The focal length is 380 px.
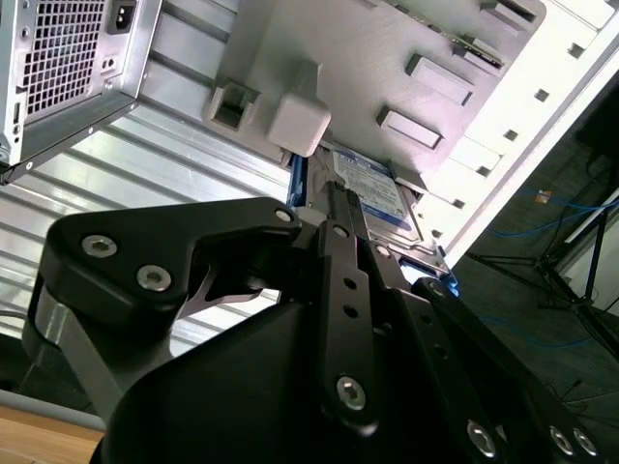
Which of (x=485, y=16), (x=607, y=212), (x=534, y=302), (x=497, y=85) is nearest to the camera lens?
(x=485, y=16)

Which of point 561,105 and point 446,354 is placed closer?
point 446,354

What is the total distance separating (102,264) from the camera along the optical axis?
71 mm

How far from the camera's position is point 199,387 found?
61 mm

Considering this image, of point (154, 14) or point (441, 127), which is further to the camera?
point (441, 127)

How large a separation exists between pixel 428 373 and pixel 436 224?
0.343m

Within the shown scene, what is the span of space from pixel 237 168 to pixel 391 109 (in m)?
0.153

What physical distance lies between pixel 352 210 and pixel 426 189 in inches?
7.88

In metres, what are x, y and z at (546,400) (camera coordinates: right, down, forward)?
(0.056, 0.040, 0.089)

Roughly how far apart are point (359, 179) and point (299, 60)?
11.3 cm

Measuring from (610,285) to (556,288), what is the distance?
0.273 meters

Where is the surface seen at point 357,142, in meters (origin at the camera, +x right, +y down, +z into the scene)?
(0.044, -0.079, 0.348)

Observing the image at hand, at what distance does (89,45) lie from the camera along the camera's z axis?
0.249 m

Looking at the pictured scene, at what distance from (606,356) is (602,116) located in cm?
110.3

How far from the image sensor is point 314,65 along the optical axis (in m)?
0.311

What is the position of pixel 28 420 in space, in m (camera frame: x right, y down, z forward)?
(-0.573, 0.392, 0.775)

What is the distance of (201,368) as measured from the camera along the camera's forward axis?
0.064 metres

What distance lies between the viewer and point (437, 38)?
0.302m

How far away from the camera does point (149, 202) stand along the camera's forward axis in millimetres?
393

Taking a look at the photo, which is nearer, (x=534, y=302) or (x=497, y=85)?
(x=497, y=85)

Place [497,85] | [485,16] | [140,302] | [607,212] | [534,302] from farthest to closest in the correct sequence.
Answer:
[534,302] > [607,212] > [497,85] > [485,16] > [140,302]

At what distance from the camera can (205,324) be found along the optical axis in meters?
0.480

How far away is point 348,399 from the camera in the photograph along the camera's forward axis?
6.4 cm
